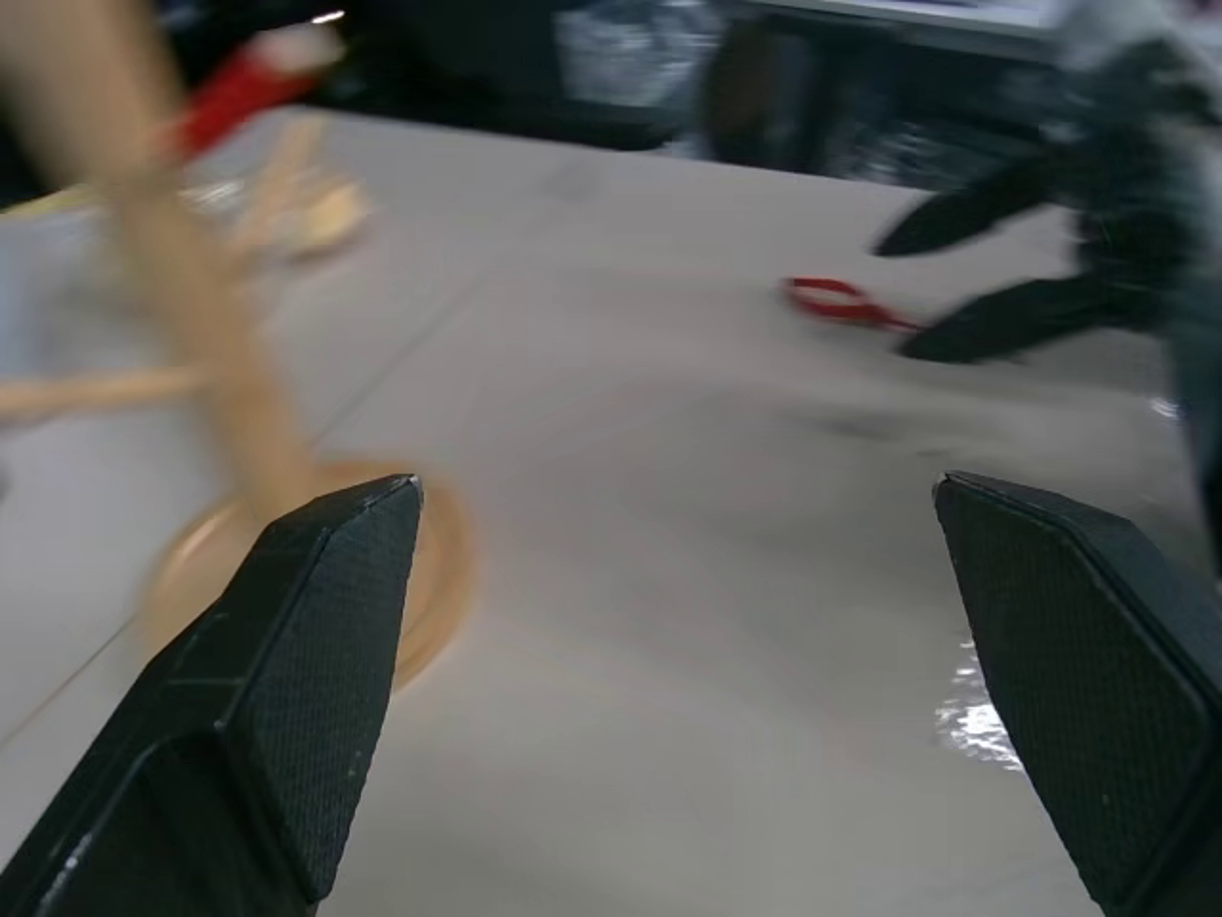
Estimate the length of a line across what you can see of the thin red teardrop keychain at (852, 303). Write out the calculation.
Real size ≈ 7.2 cm
Edge pixels: (784, 288), (901, 315)
Size in the image = √((901 − 784)² + (315 − 288)²) = 120 px
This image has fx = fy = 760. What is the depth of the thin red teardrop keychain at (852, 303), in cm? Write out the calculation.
Depth = focal length × real size / size in the image = 760 × 7.2 / 120 = 45.6 cm
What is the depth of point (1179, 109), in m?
0.230
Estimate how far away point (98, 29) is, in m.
0.175
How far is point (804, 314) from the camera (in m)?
0.445
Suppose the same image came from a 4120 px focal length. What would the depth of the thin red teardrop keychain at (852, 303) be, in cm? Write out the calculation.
Depth = focal length × real size / size in the image = 4120 × 7.2 / 120 = 247.2 cm
